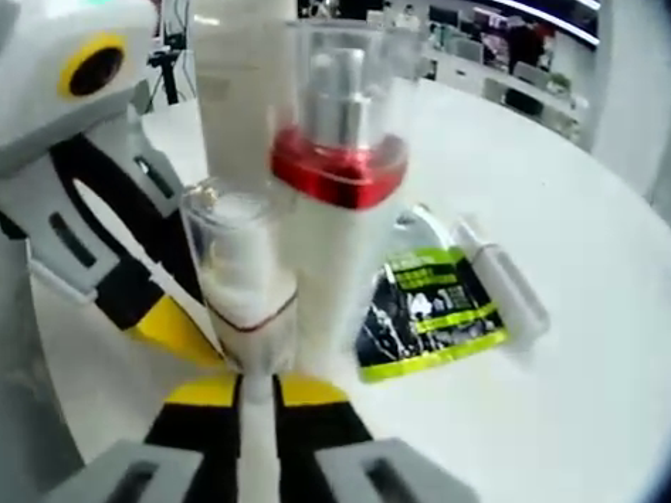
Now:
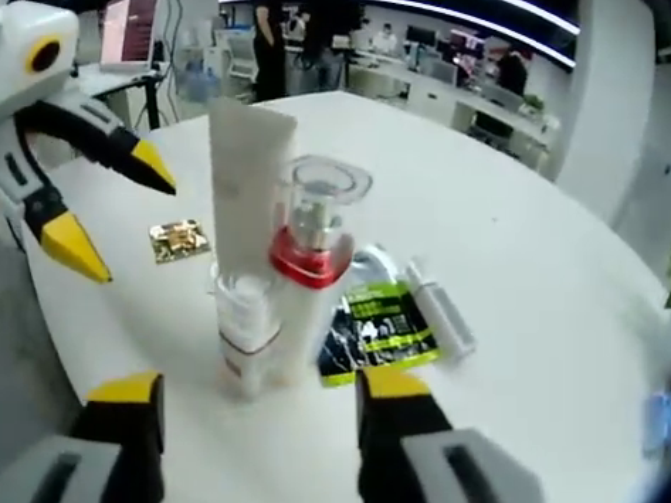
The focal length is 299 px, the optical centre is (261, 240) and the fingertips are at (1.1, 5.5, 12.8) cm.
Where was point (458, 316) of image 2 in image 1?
[527, 286]
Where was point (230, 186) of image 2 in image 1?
[215, 84]
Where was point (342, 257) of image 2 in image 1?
[388, 165]
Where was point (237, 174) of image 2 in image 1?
[224, 68]
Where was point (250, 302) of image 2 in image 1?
[235, 229]
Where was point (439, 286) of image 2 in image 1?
[500, 250]
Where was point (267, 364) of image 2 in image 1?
[279, 351]
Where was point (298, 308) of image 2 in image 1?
[323, 245]
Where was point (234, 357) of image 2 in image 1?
[226, 337]
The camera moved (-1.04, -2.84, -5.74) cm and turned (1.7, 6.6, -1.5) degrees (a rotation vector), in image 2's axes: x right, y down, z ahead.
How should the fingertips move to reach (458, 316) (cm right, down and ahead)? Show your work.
Same point in image 1: (527, 286)
Lens distortion: too large to triangulate
Depth by eye ≈ 22.6 cm
Right of the camera ≈ 18.3 cm
Down from the camera ≈ 7.0 cm
From the fingertips = (right, down, depth) − fingertips = (18.3, 7.0, 22.6) − (1.1, 5.5, 12.8) = (17.2, 1.5, 9.8) cm
Between the fingers? no
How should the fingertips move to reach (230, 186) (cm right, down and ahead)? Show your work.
Same point in image 1: (215, 84)
Lens distortion: too large to triangulate
Depth by eye ≈ 15.9 cm
Right of the camera = (x − centre x) × depth / focal length = (230 − 261) × 15.9 / 299 = -1.6 cm
Down from the camera = (y − centre y) × depth / focal length = (186 − 240) × 15.9 / 299 = -2.9 cm
From the fingertips = (right, down, depth) − fingertips = (-1.6, -2.9, 15.9) − (1.1, 5.5, 12.8) = (-2.7, -8.4, 3.1) cm
Between the fingers? no
